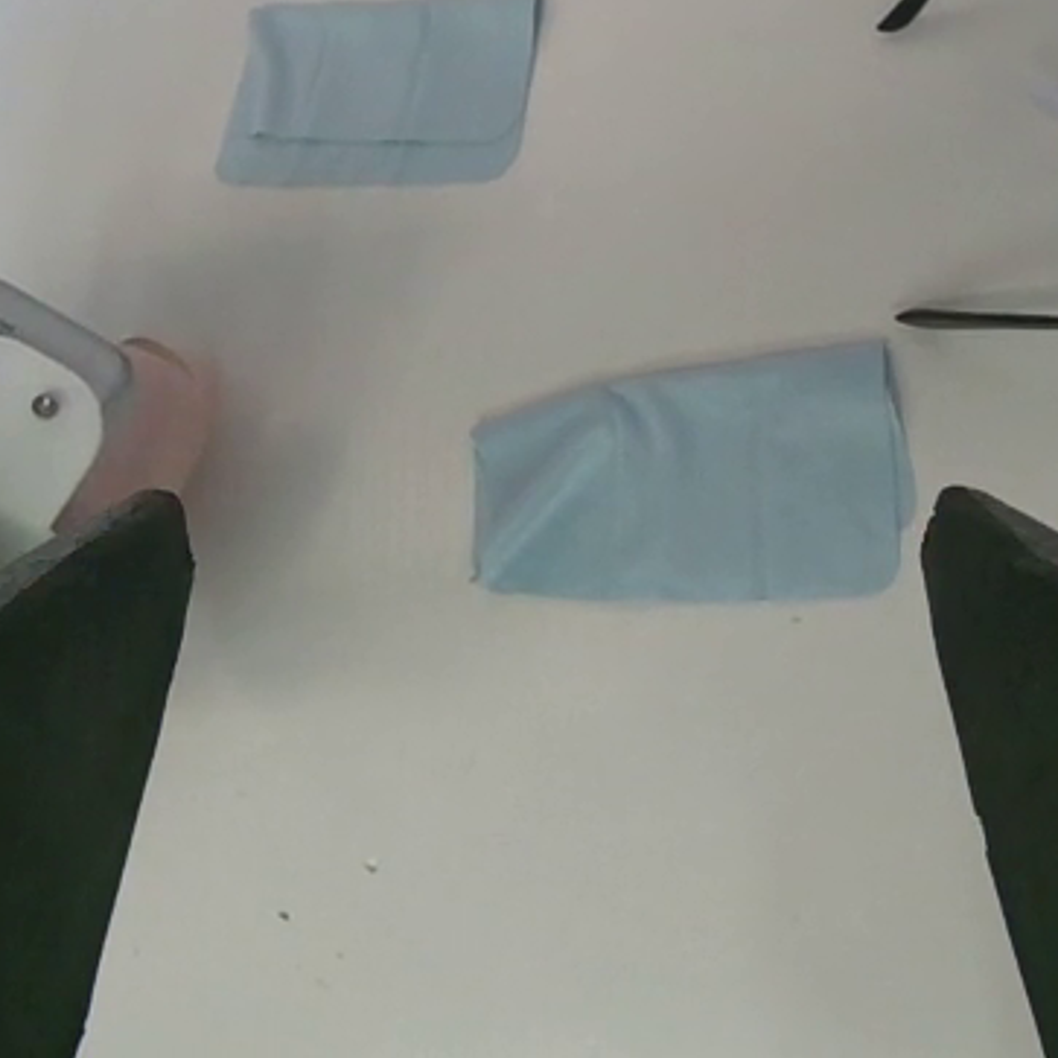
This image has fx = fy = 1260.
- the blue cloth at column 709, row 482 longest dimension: 13.6 cm.
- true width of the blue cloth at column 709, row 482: 7.0 cm.
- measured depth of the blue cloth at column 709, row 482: 37.3 cm.
